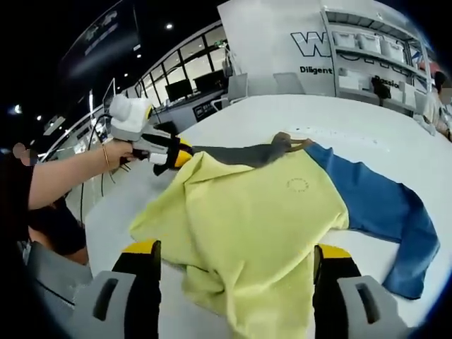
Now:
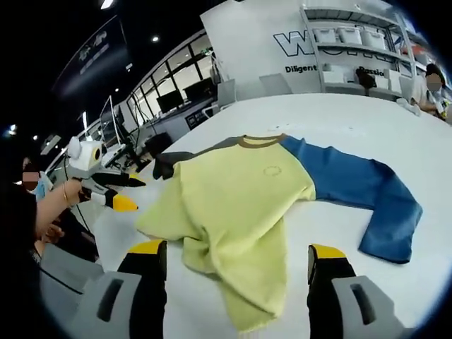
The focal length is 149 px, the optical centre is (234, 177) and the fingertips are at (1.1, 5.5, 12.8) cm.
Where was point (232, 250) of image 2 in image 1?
[250, 289]
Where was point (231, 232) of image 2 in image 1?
[250, 264]
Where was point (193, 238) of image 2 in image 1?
[199, 268]
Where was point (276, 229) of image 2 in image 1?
[303, 263]
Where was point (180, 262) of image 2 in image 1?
[181, 290]
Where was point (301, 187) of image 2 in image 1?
[335, 213]
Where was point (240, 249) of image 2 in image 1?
[259, 287]
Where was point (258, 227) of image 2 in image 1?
[283, 261]
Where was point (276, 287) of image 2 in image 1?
[296, 331]
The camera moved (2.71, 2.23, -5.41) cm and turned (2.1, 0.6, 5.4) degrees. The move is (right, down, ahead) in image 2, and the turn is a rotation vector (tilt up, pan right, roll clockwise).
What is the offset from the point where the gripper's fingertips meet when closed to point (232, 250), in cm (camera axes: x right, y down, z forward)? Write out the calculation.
Same point in image 1: (250, 289)
Lens distortion: too large to triangulate
Depth ~ 16.0 cm
Right of the camera ~ -0.2 cm
Down from the camera ~ 8.6 cm
Offset = (right, down, depth) - fingertips = (-0.2, 8.6, 16.0) - (1.1, 5.5, 12.8) = (-1.3, 3.1, 3.2) cm
Between the fingers? no
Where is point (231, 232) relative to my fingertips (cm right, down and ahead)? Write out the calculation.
Same point in image 1: (250, 264)
Lens distortion: too large to triangulate
Depth ~ 18.7 cm
Right of the camera ~ -0.4 cm
Down from the camera ~ 7.2 cm
Offset = (right, down, depth) - fingertips = (-0.4, 7.2, 18.7) - (1.1, 5.5, 12.8) = (-1.5, 1.7, 5.9) cm
Between the fingers? no
